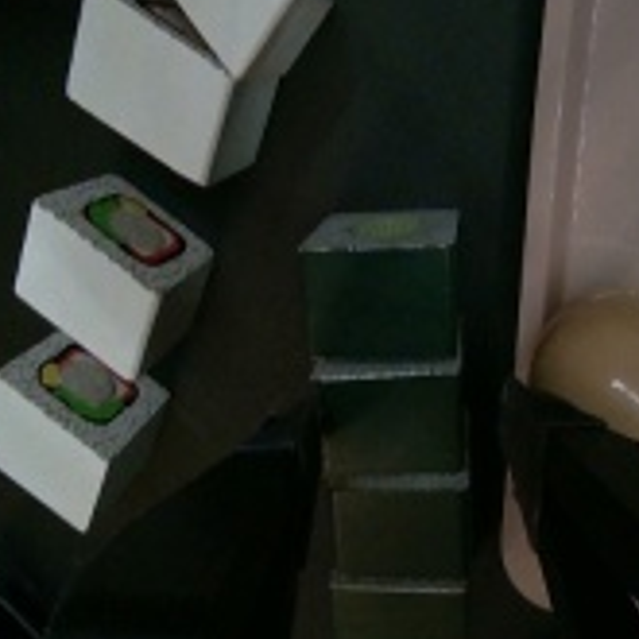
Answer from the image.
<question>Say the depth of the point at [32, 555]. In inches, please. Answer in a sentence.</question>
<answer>The range from the camera to the point at [32, 555] is 9.3 inches.</answer>
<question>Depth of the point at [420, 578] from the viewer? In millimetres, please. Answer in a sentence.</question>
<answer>Along the camera's viewing axis, the point at [420, 578] is 154 millimetres out.</answer>
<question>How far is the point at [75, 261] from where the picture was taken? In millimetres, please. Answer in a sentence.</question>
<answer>The distance from the camera to the point at [75, 261] is 167 millimetres.</answer>
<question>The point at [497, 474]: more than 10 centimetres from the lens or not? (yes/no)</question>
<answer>yes</answer>
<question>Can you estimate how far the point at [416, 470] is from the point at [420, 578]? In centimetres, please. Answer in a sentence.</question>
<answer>Measured point to point, the point at [420, 578] and the point at [416, 470] are 2.3 centimetres apart.</answer>
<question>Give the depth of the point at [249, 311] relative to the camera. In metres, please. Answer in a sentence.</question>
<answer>From the lens, the point at [249, 311] is about 0.192 metres away.</answer>
